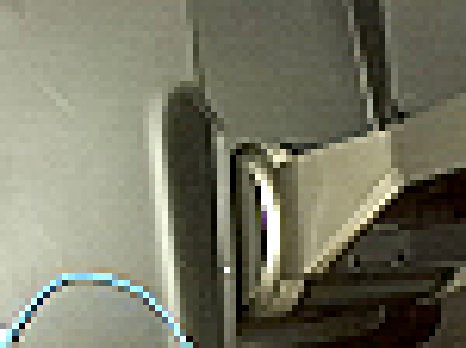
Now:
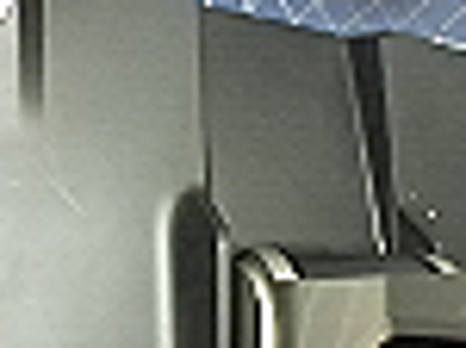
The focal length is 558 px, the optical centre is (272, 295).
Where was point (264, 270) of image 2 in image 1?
[263, 158]
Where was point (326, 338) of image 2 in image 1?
[331, 220]
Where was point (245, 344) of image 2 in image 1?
[247, 245]
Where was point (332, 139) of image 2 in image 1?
[325, 40]
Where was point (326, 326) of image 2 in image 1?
[331, 207]
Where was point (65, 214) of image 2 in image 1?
[52, 113]
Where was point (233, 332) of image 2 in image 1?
[233, 231]
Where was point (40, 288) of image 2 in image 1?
[32, 191]
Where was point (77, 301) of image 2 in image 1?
[72, 204]
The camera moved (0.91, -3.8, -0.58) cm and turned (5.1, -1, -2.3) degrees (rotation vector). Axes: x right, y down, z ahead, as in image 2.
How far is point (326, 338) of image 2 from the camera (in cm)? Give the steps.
Same point in image 1: (331, 220)
Lens distortion: small
Corrected for the turn = (331, 220) rotated by (-5.1, 1, 2.3) degrees = (342, 273)
Disparity in y = 273 − 338 = -65 px
Pixels from centre = 273 − 295 = -22 px
Depth = (focal length × move down − pixels from centre × move ahead) ÷ disparity = (558 × (-3.8) − (-22) × (-0.58)) ÷ (-65) = (-2120.4 − 12.76) ÷ (-65) = -2133.16 ÷ (-65) = 32.8 cm
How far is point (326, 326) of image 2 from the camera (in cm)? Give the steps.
Same point in image 1: (331, 207)
Lens distortion: small
Corrected for the turn = (331, 207) rotated by (-5.1, 1, 2.3) degrees = (343, 260)
Disparity in y = 260 − 326 = -66 px
Pixels from centre = 260 − 295 = -35 px
Depth = (focal length × move down − pixels from centre × move ahead) ÷ disparity = (558 × (-3.8) − (-35) × (-0.58)) ÷ (-66) = (-2120.4 − 20.3) ÷ (-66) = -2140.7 ÷ (-66) = 32.4 cm
